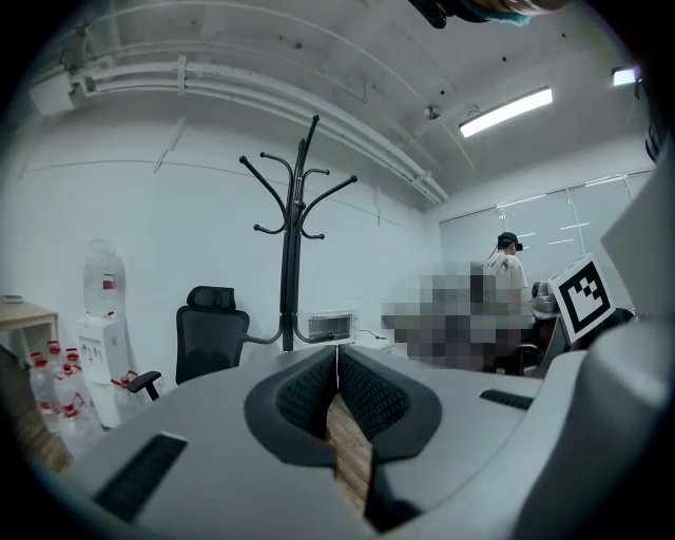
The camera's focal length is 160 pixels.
Q1. Is it the case that the coat stand at (289, 264) lies farther from the camera than pixel (391, 307)? Return a boolean.
A1. False

Q2. Pixel (306, 152) or pixel (460, 162): which one is nearer the camera?
A2. Pixel (306, 152)

Q3. Give me the depth of pixel (222, 300).
A3. 3.2 feet

